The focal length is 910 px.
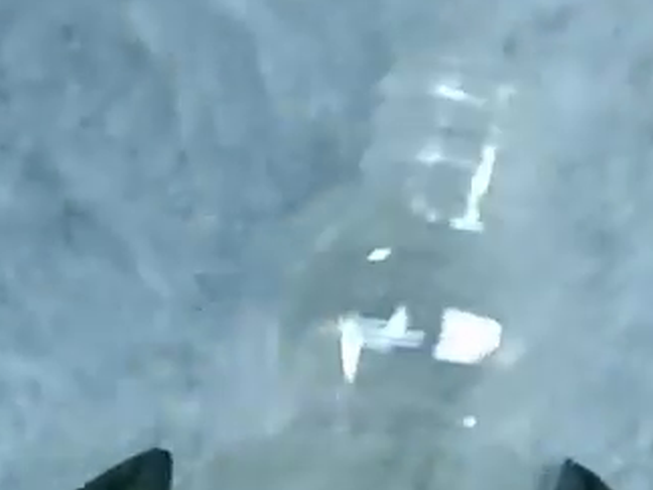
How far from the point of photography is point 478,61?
118 mm

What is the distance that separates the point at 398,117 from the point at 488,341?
0.035 metres

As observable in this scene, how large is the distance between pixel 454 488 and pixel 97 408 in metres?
0.056

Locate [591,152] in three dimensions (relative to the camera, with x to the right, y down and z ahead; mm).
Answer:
(34, -12, 122)

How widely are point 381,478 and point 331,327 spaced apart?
27 mm

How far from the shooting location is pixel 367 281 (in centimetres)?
12.7

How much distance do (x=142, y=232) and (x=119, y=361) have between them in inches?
0.81

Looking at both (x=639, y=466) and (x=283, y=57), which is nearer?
(x=283, y=57)

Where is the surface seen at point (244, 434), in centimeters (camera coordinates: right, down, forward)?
(-1.2, 2.9, 13.5)

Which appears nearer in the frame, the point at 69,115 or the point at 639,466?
the point at 69,115

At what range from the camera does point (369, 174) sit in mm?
122

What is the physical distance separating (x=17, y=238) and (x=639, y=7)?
86mm

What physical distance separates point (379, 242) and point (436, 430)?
0.031 m

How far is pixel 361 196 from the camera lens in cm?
12.3

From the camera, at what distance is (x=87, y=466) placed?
13.6 centimetres

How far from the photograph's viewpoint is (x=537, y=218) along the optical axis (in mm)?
125

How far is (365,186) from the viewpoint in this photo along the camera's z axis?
123 mm

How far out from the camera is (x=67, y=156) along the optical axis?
12.0 centimetres

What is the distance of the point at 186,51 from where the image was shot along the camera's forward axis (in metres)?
0.116

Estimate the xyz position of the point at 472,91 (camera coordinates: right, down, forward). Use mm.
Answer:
(18, -19, 119)
